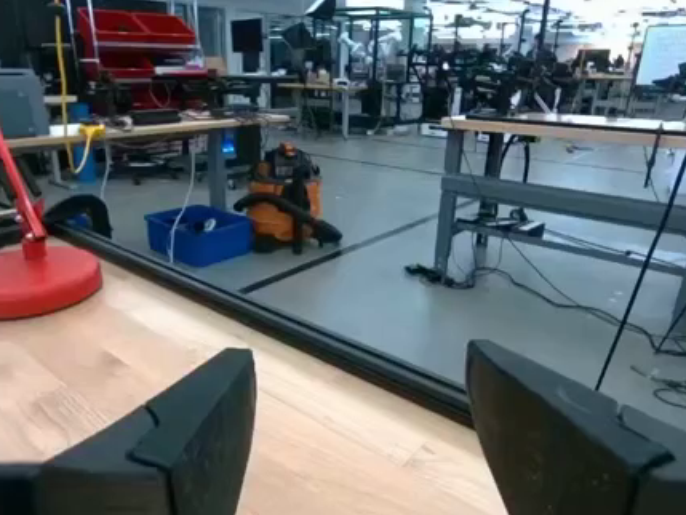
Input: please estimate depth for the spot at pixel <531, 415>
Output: Around 81 millimeters.
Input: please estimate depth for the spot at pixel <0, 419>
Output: Around 348 millimeters.
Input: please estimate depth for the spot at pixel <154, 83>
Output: Around 3203 millimeters.
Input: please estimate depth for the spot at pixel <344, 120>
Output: Around 5609 millimeters.
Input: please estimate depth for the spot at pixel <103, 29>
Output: Around 3399 millimeters.
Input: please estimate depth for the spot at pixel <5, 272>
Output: Around 527 millimeters.
